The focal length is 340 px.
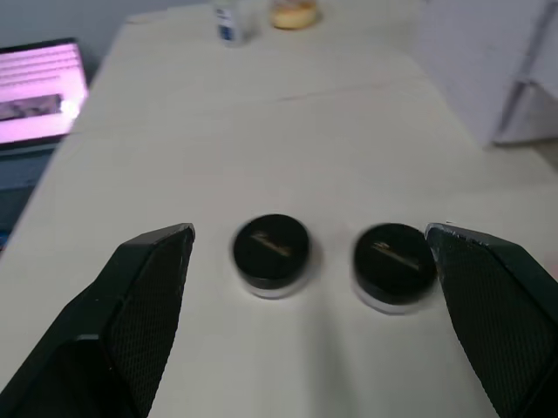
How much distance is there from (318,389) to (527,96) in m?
0.260

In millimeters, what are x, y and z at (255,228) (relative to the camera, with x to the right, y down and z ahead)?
(-15, 14, 228)

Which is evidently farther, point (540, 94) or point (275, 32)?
point (275, 32)

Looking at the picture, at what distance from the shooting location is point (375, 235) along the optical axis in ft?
0.696

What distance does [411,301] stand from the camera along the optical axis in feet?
0.629

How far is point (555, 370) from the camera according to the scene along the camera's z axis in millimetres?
56

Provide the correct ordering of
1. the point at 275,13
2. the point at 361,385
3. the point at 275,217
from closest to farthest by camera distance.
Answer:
the point at 361,385
the point at 275,217
the point at 275,13

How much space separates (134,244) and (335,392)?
145 mm

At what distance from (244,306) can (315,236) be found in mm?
71

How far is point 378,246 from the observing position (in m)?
0.206

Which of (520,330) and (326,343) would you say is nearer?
(520,330)

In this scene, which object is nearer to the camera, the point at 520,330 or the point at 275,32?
the point at 520,330

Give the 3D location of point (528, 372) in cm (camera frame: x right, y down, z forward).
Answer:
(4.5, 3.0, 6.1)

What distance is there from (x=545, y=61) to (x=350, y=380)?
0.818ft

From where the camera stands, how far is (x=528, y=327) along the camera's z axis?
0.202 feet

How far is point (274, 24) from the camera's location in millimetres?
509

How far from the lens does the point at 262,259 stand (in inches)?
8.37

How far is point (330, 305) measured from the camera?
0.210 meters

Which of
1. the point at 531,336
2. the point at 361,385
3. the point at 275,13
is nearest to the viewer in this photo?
the point at 531,336

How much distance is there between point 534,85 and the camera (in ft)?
0.826

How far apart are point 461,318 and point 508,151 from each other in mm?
264

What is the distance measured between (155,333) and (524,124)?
12.54 inches

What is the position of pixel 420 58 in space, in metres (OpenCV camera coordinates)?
(0.160, -0.167, 0.381)
